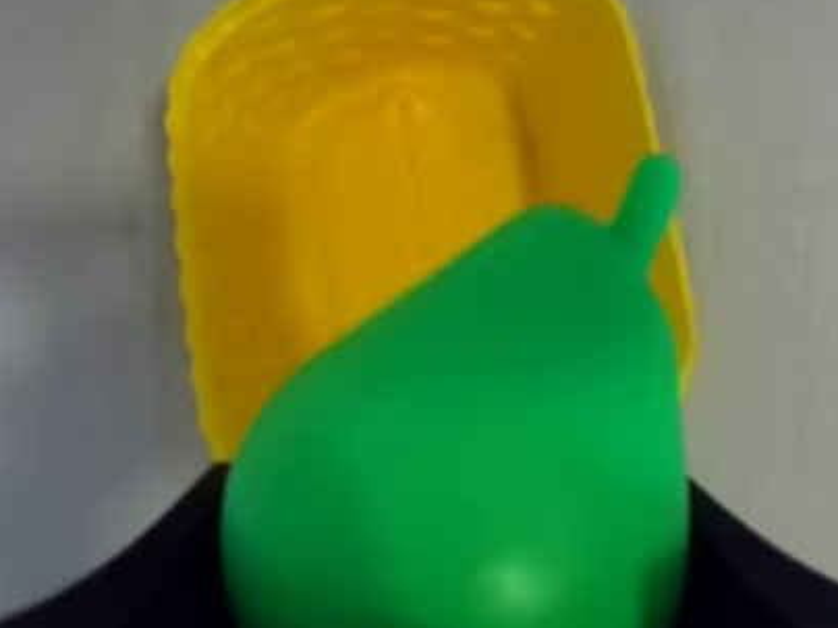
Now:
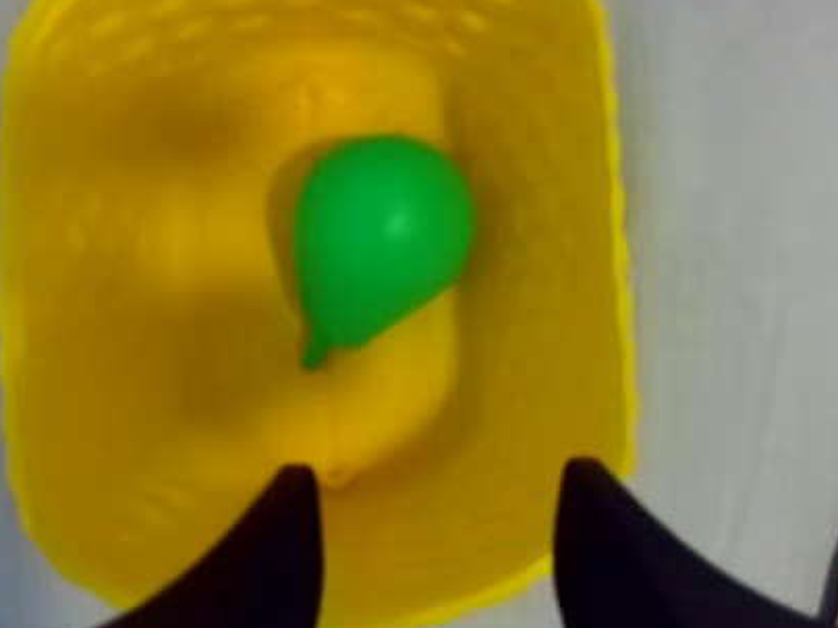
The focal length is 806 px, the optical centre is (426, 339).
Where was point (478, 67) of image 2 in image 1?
[533, 70]
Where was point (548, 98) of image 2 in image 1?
[592, 86]
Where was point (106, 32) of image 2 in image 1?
[236, 74]
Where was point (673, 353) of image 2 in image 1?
[724, 285]
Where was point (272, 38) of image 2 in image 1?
[363, 66]
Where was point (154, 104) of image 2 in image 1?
[273, 130]
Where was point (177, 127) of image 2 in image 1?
[293, 147]
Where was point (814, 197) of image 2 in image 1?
[825, 142]
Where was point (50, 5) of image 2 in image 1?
[196, 56]
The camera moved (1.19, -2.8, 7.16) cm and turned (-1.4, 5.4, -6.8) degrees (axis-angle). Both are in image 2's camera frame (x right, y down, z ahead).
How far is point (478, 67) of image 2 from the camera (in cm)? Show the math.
Match in image 1: (533, 70)
Lens distortion: too large to triangulate
Estimated depth ≈ 30.5 cm
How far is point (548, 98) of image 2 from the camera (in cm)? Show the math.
Match in image 1: (592, 86)
Lens distortion: too large to triangulate
Estimated depth ≈ 26.4 cm
